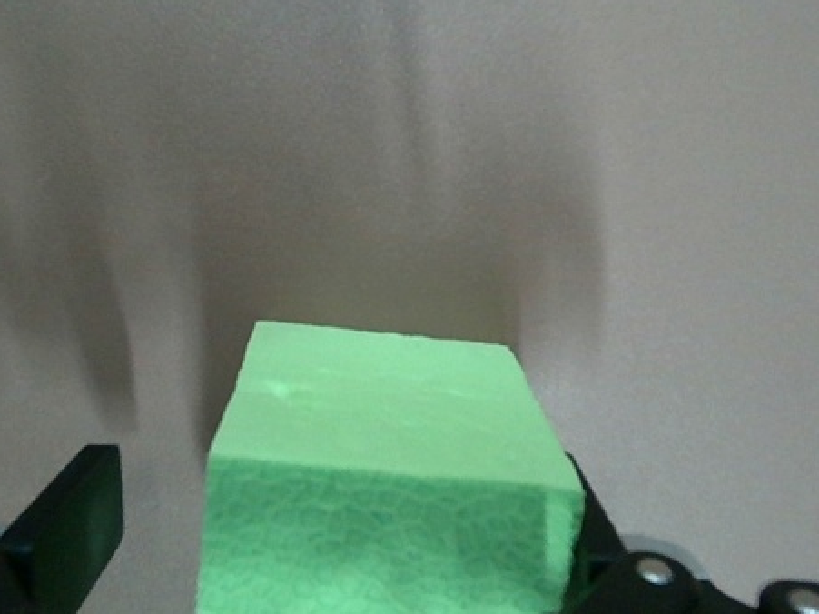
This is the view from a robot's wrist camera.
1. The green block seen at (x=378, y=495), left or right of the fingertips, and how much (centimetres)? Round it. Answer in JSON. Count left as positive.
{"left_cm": -1}
